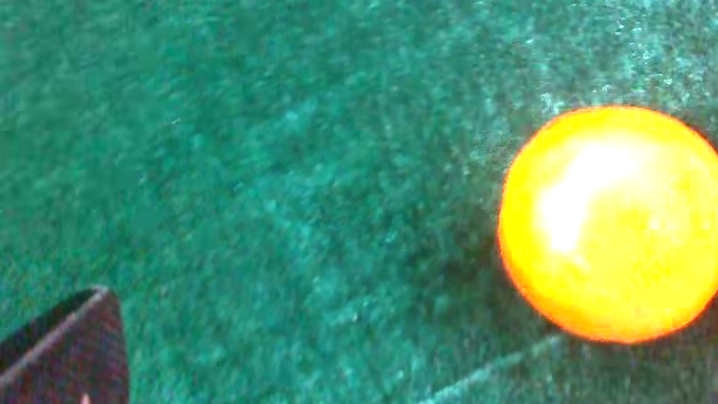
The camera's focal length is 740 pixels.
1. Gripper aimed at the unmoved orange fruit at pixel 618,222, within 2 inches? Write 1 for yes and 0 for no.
0
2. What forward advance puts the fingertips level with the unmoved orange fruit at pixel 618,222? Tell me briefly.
The unmoved orange fruit at pixel 618,222: 3.7 inches.
